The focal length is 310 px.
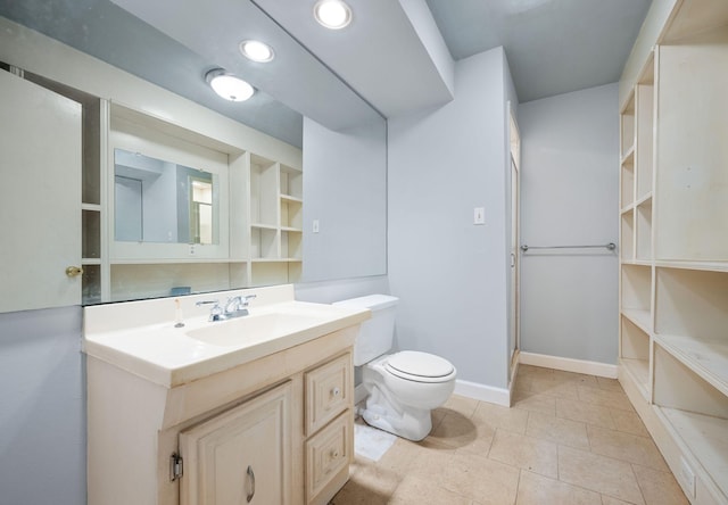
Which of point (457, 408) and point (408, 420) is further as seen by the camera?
point (457, 408)

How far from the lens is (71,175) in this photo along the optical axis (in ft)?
3.00

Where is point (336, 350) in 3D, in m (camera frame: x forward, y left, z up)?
(1.21, 0.11, -0.38)

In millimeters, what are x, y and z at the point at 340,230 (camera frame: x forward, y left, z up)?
(2037, 153, 145)

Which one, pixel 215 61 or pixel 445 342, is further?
pixel 445 342

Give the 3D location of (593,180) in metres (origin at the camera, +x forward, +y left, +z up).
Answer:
(2.57, -1.89, 0.60)

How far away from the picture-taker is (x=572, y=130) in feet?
8.64

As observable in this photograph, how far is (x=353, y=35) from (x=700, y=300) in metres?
2.17

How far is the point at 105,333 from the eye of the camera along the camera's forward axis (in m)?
0.94

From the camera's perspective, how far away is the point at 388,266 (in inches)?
96.7

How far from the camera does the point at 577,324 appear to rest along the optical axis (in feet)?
8.62

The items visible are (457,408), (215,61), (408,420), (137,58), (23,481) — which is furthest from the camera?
(457,408)

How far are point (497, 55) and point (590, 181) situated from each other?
1.34 meters

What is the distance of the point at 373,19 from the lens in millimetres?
1410

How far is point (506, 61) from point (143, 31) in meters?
2.16

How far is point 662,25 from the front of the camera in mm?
1506

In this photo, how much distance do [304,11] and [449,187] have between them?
135 cm

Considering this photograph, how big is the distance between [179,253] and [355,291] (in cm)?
113

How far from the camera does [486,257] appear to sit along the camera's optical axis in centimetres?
210

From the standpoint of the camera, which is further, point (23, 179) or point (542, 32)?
point (542, 32)

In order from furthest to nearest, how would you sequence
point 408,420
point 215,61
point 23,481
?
point 408,420 → point 215,61 → point 23,481

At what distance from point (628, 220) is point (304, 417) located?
271 cm

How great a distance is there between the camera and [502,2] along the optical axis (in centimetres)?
169
